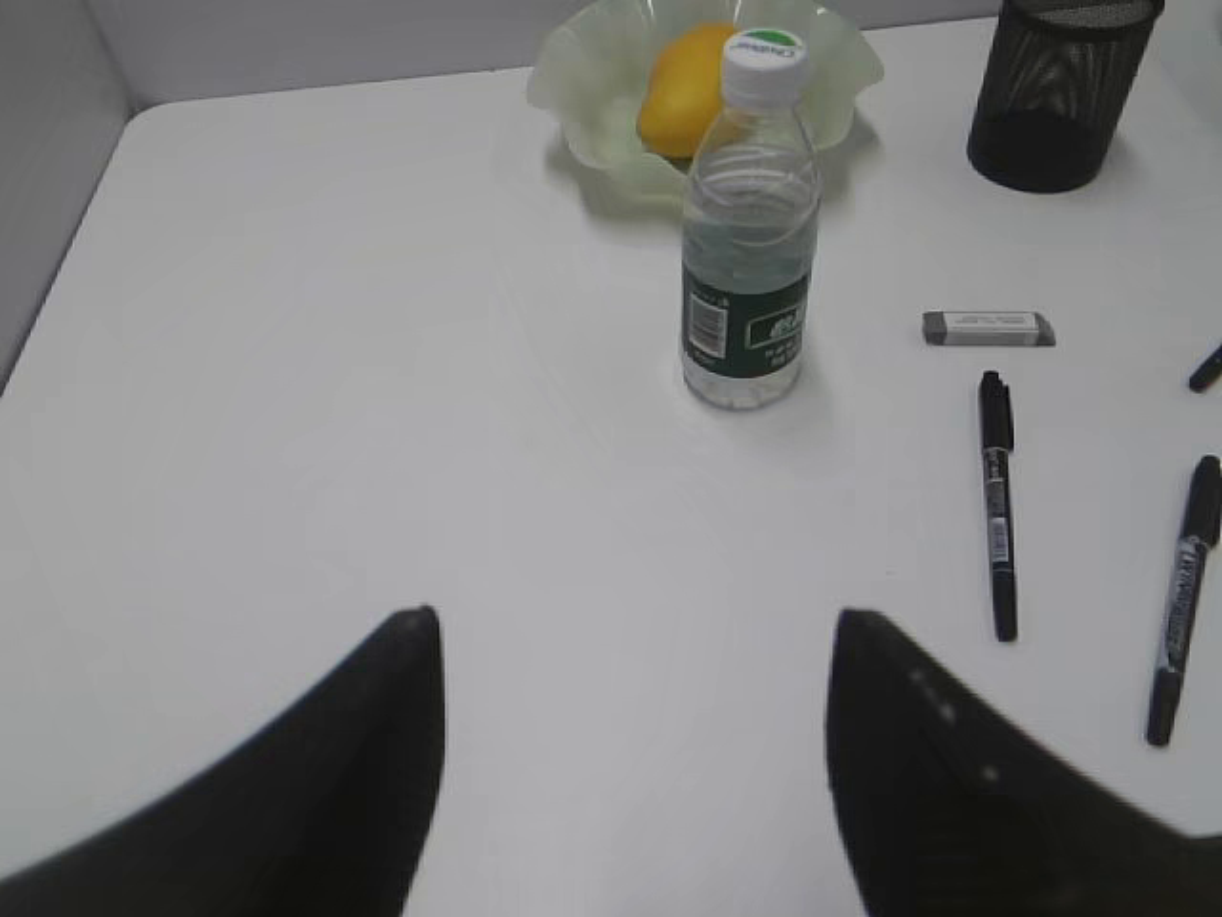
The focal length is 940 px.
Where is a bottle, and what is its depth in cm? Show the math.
Position in the image: (753, 180)
Edges: (683, 211), (816, 225)
Size in pixels = sqrt((816 - 683)^2 + (225 - 211)^2) = 134 px
True size ≈ 5.4 cm
Distance = focal length * true size / size in pixels = 940 * 5.4 / 134 = 37.9 cm
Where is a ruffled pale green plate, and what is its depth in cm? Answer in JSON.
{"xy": [596, 62], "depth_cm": 61.7}
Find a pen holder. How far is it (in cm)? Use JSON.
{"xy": [1066, 56], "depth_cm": 49.0}
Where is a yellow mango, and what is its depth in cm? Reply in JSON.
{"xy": [680, 106], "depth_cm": 55.5}
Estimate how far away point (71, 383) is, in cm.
49.6
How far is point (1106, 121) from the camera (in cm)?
52.0
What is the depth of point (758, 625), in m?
0.380
